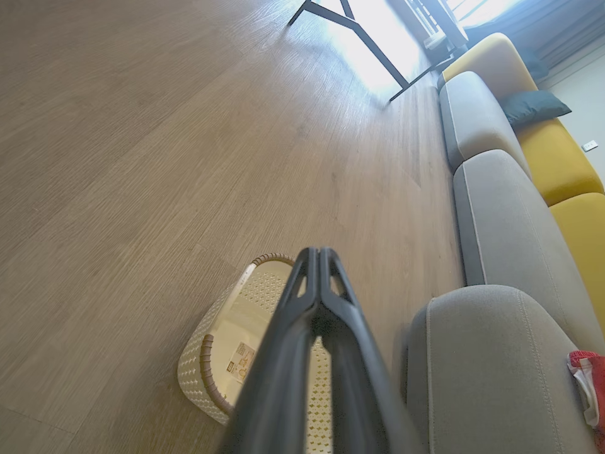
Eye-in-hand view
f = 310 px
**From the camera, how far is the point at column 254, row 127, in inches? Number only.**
32.7

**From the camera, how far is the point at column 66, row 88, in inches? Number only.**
22.0

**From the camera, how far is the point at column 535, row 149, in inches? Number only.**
79.7

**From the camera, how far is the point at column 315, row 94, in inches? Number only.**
44.1

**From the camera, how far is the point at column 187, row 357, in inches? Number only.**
16.9

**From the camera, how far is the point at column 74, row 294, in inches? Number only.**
17.4

